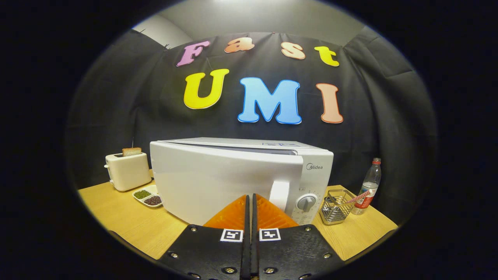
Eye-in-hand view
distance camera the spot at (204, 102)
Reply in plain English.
Estimated at 68.3 centimeters.
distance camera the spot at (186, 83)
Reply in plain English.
Estimated at 68.6 centimeters.
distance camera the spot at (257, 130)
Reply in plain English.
Estimated at 66.6 centimeters.
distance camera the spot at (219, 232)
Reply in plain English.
Estimated at 6.2 centimeters.
